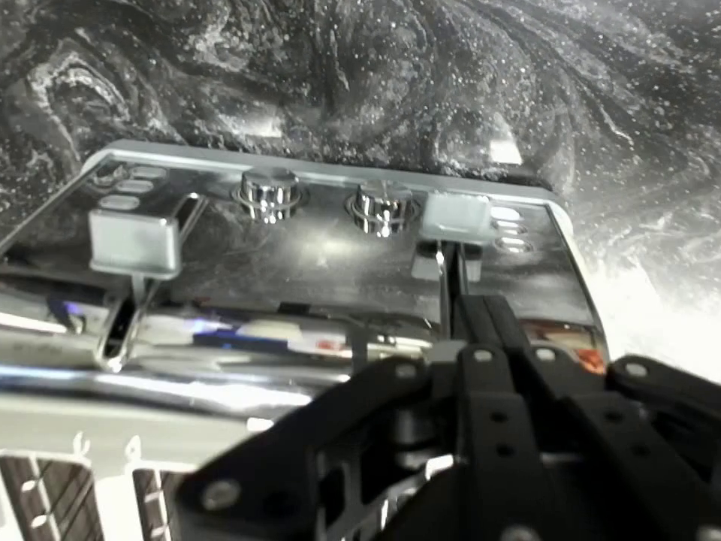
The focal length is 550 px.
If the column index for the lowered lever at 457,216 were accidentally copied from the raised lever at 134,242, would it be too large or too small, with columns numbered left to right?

too small

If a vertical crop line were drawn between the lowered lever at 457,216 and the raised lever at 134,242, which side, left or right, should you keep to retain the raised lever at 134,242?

left

